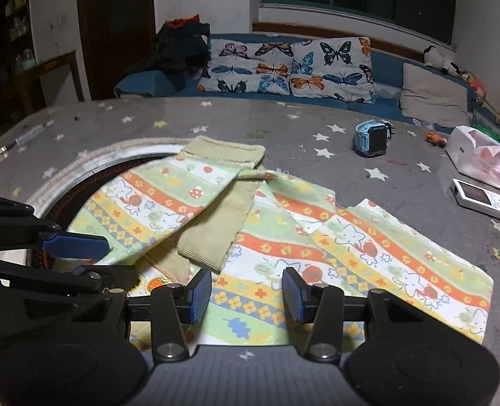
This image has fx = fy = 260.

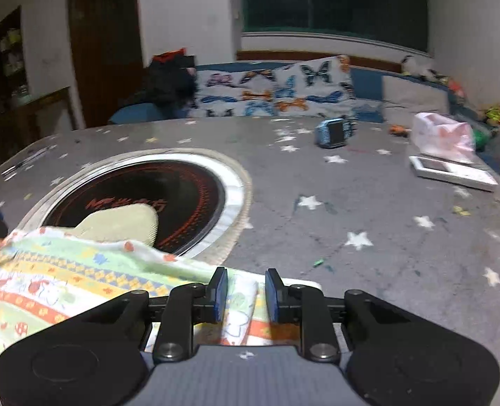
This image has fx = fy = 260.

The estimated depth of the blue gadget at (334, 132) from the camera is 14.8 inches.
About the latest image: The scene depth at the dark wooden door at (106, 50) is 74.1 inches.
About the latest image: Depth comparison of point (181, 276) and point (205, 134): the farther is point (205, 134).
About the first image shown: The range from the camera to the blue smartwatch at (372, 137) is 12.1 inches.
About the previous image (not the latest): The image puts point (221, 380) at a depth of 1.8 inches.
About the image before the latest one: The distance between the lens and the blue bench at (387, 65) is 59.2 inches.
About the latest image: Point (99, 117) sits 88.8 inches from the camera.
